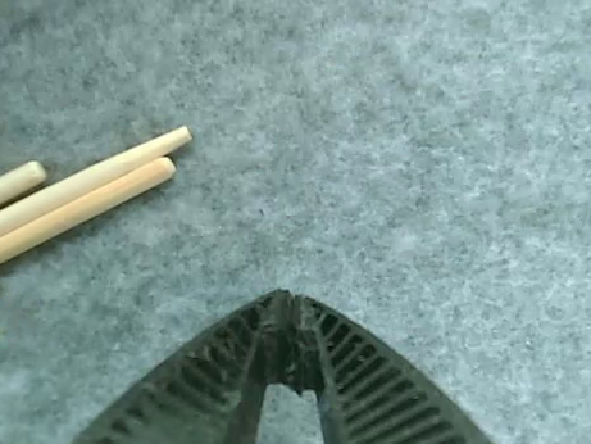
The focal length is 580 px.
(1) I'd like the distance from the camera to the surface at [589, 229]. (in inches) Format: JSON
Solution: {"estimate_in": 5.4}
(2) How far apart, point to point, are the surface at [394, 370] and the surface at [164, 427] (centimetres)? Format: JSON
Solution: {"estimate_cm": 3.7}
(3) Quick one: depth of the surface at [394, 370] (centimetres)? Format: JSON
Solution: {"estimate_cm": 9.5}
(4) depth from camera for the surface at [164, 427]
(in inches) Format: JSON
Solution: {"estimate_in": 3.2}
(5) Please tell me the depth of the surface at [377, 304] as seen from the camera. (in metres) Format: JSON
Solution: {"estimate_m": 0.138}
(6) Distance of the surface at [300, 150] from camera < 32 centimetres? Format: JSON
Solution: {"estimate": true}
